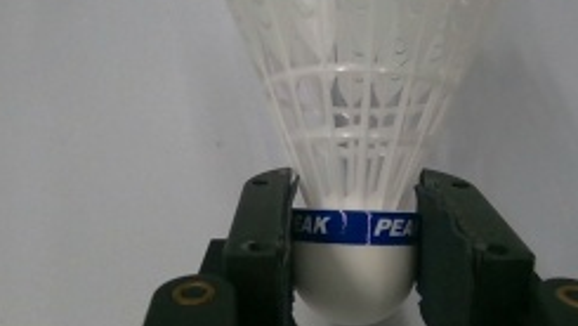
| greater camera distance (the surface at x=189, y=64, the surface at x=347, y=303) | the surface at x=189, y=64 |
| depth reading for the surface at x=251, y=5 | 8.5 centimeters |
| point-to-point distance the surface at x=154, y=147–the surface at x=189, y=64 | 2.9 centimeters |
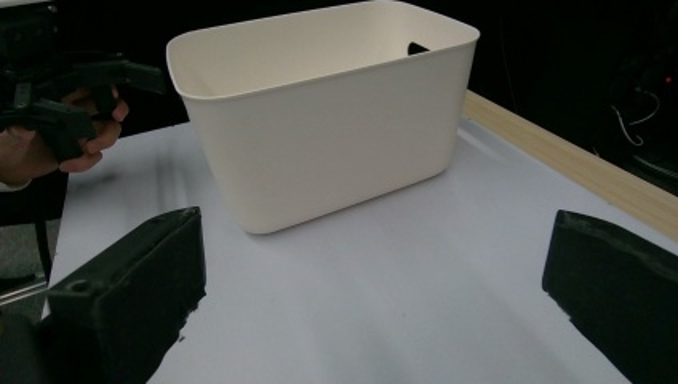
| greater camera distance (the surface at x=592, y=277, the surface at x=350, y=232) | the surface at x=350, y=232 |
| depth reading for the surface at x=231, y=144 | 25.4 centimeters |
| point-to-point distance the surface at x=186, y=135–the surface at x=350, y=232 | 30.9 centimeters |
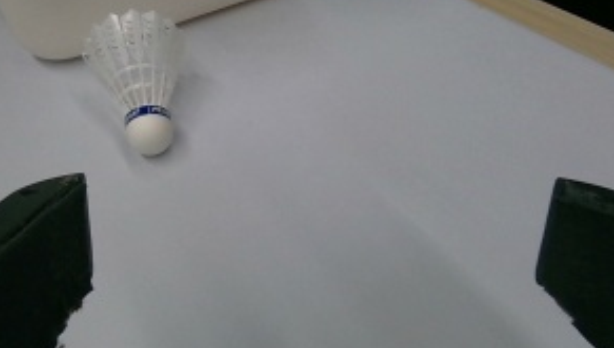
| greater camera distance (the surface at x=89, y=178, the surface at x=47, y=49) | the surface at x=47, y=49 |
| depth reading for the surface at x=108, y=22 | 25.6 centimeters |
| point-to-point distance the surface at x=391, y=62–the surface at x=108, y=22 | 19.5 centimeters |
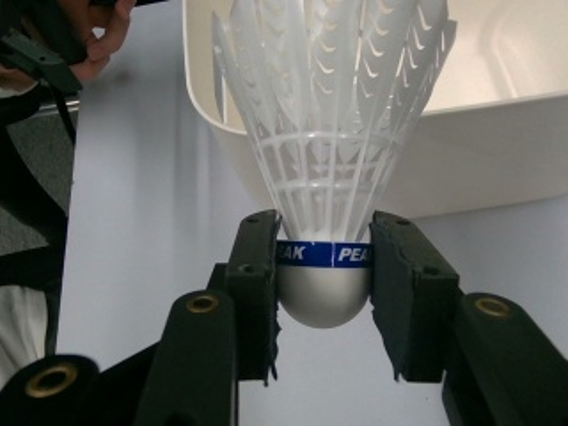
| greater camera distance (the surface at x=483, y=277, the surface at x=93, y=386) | the surface at x=483, y=277 |
| depth reading for the surface at x=0, y=165 | 43.2 centimeters |
| point-to-point distance the surface at x=22, y=109–the surface at x=45, y=286 | 26.1 centimeters |
